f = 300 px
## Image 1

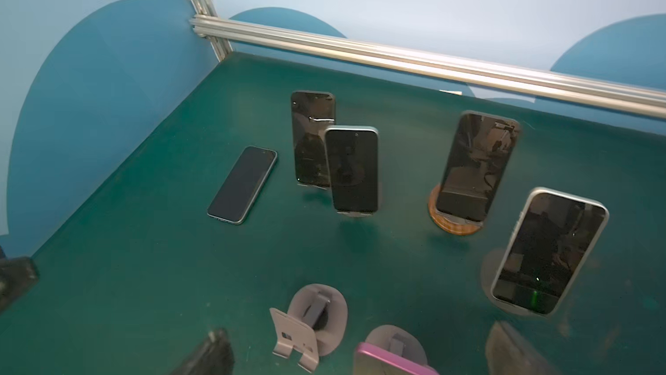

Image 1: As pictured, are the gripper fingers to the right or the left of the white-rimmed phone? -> left
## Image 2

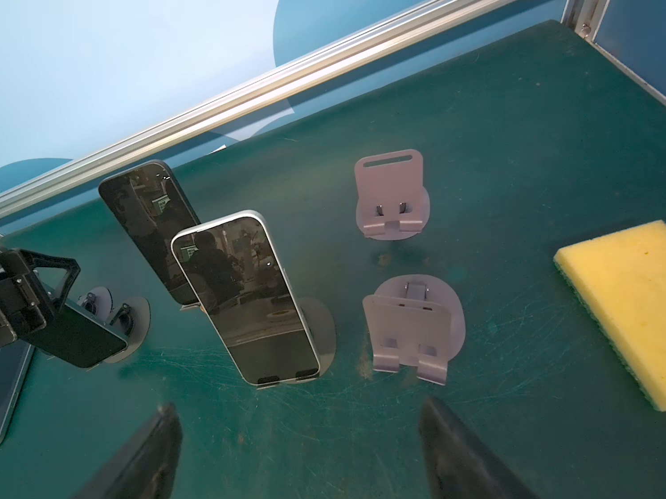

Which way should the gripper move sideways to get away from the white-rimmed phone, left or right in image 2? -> right
